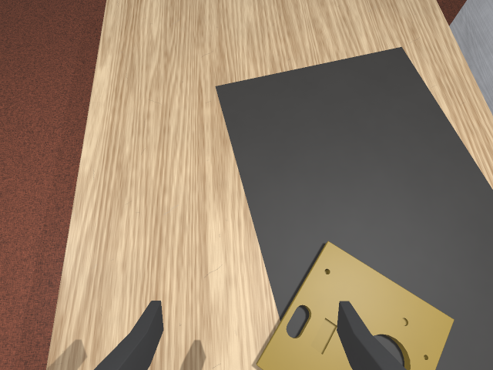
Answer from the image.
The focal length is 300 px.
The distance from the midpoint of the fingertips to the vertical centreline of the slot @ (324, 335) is 67 mm.
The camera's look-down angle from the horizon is 66 deg.
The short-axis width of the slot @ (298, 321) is 15 mm.
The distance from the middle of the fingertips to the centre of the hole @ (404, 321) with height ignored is 137 mm.
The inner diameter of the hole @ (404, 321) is 7 mm.
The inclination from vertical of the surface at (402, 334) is 90 deg.
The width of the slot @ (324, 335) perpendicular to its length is 12 mm.
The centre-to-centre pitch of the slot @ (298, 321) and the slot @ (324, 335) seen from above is 24 mm.
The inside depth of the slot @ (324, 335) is 4 mm.
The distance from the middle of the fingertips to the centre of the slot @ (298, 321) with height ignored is 44 mm.
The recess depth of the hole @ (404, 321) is 3 mm.
